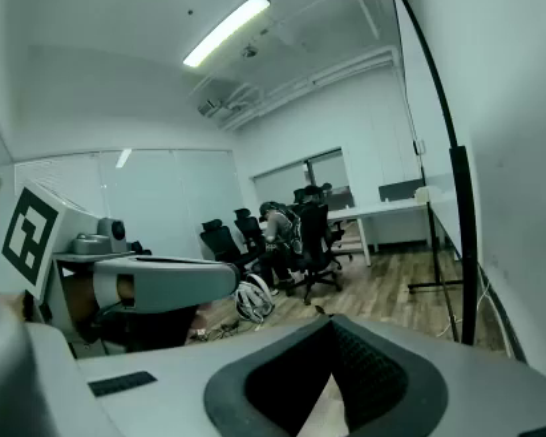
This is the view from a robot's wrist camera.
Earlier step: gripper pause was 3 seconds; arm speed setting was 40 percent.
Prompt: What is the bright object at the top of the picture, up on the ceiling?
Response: It is a long, lit ceiling light.

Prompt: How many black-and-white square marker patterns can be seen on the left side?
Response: One

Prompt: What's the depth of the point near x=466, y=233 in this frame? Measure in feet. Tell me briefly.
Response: 1.1 ft or so.

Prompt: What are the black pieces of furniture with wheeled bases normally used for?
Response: Sitting at a desk

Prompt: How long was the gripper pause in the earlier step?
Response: 3 seconds

